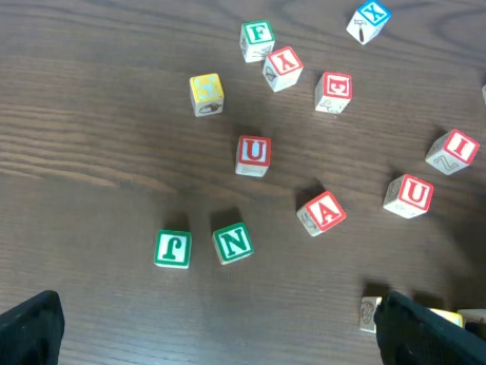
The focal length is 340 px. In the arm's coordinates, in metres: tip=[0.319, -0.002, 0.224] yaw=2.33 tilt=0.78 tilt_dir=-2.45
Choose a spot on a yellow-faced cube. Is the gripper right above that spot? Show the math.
Yellow-faced cube: pixel (206, 83)
Where the gripper would land: (198, 306)
Offset right in the picture ≈ 0.003 m
Offset up in the picture ≈ 0.217 m
Picture right, in the arm's axes = (cos(yaw), sin(yaw)) = (cos(2.33), sin(2.33)) = (-0.688, 0.725)
Picture up, in the arm's axes = (-sin(yaw), cos(yaw)) = (-0.725, -0.688)
Move = offset right × picture right + offset up × picture up = 0.003 × (-0.688, 0.725) + 0.217 × (-0.725, -0.688) = (-0.159, -0.147) m
Goal = tip + move = (0.319, -0.002) + (-0.159, -0.147) = (0.160, -0.149) m
Distance to move = √((-0.159)² + (-0.147)²) = 0.217 m
Lined up (within 0.02 m)? 0.217 ≥ 0.02, so no
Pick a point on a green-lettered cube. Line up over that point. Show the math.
Green-lettered cube: pixel (173, 244)
Where the gripper would land: (198, 306)
Offset right in the picture ≈ -0.023 m
Offset up in the picture ≈ 0.052 m
Picture right, in the arm's axes = (cos(yaw), sin(yaw)) = (cos(2.33), sin(2.33)) = (-0.688, 0.725)
Picture up, in the arm's axes = (-sin(yaw), cos(yaw)) = (-0.725, -0.688)
Move = offset right × picture right + offset up × picture up = -0.023 × (-0.688, 0.725) + 0.052 × (-0.725, -0.688) = (-0.022, -0.052) m
Goal = tip + move = (0.319, -0.002) + (-0.022, -0.052) = (0.297, -0.054) m
Distance to move = √((-0.022)² + (-0.052)²) = 0.056 m
Lined up to begin with (within 0.02 m)? 0.056 ≥ 0.02, so no
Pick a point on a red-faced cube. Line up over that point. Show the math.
Red-faced cube: pixel (321, 214)
Where the gripper would land: (198, 306)
Offset right in the picture ≈ 0.110 m
Offset up in the picture ≈ 0.081 m
Picture right, in the arm's axes = (cos(yaw), sin(yaw)) = (cos(2.33), sin(2.33)) = (-0.688, 0.725)
Picture up, in the arm's axes = (-sin(yaw), cos(yaw)) = (-0.725, -0.688)
Move = offset right × picture right + offset up × picture up = 0.110 × (-0.688, 0.725) + 0.081 × (-0.725, -0.688) = (-0.134, 0.024) m
Goal = tip + move = (0.319, -0.002) + (-0.134, 0.024) = (0.185, 0.022) m
Distance to move = √((-0.134)² + 0.024²) = 0.136 m
Lined up to begin with (within 0.02 m)? 0.136 ≥ 0.02, so no
